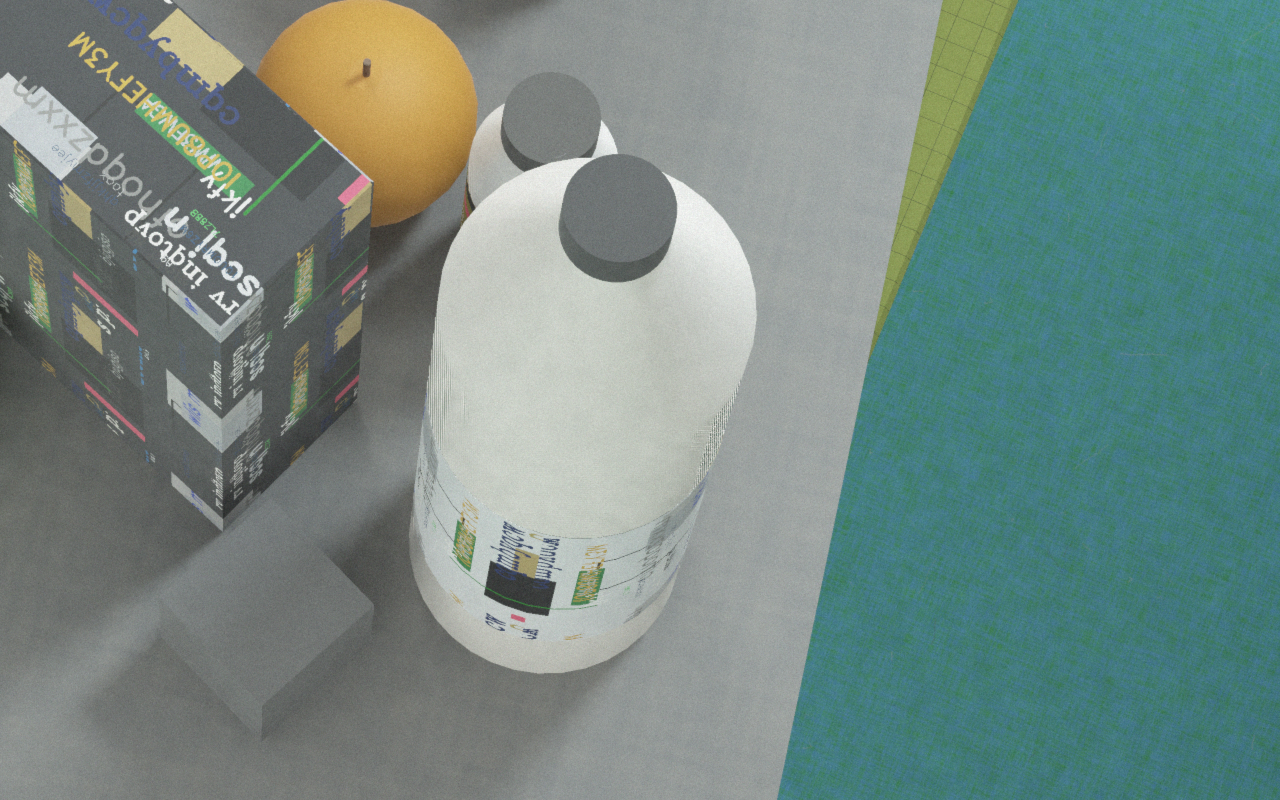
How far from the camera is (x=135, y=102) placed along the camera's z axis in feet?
4.31

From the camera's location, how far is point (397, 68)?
146.8 cm

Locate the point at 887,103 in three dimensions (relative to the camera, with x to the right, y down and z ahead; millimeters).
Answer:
(83, -99, 1550)

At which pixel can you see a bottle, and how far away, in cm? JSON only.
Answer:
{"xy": [574, 408], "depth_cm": 124.7}

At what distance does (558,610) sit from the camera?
140.7 centimetres

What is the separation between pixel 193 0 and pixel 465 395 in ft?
1.05

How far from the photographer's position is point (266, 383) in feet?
4.54

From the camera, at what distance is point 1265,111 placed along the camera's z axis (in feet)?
7.95

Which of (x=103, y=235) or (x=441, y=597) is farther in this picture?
(x=441, y=597)

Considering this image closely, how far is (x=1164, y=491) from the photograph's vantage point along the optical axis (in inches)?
92.67

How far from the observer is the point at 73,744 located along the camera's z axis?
146.0 centimetres

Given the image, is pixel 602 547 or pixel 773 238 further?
pixel 773 238

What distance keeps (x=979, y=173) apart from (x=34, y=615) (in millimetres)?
1015

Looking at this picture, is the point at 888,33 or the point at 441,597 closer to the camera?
the point at 441,597

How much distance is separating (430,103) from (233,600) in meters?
0.17

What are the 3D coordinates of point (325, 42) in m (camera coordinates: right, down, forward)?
(-0.100, -0.114, 1.471)

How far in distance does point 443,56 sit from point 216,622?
198 mm

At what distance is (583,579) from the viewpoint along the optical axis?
4.511 ft
